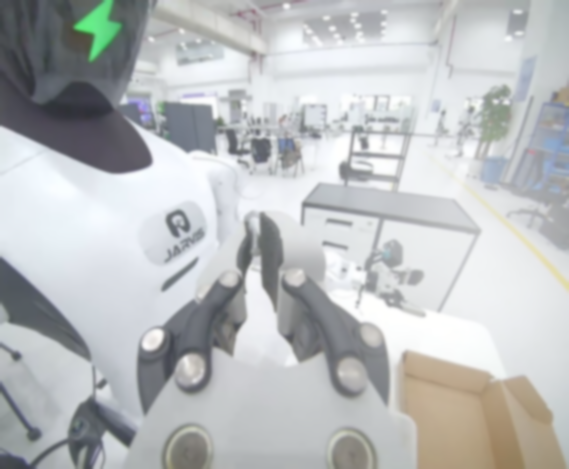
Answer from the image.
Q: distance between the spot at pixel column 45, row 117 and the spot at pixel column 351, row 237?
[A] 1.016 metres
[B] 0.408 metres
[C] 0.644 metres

[A]

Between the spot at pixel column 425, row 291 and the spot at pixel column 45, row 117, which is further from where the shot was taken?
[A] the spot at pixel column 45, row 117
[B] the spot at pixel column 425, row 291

[B]

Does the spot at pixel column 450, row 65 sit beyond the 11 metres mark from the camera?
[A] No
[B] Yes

[A]

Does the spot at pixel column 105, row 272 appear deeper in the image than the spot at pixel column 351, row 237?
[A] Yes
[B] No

[B]

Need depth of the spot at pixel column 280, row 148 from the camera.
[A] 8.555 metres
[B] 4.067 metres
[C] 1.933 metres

[B]

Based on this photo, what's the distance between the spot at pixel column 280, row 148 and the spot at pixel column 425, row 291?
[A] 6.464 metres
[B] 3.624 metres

[B]

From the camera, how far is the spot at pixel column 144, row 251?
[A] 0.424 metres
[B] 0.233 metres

[B]

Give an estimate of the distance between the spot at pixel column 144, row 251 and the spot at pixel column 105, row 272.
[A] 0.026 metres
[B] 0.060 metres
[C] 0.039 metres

[C]

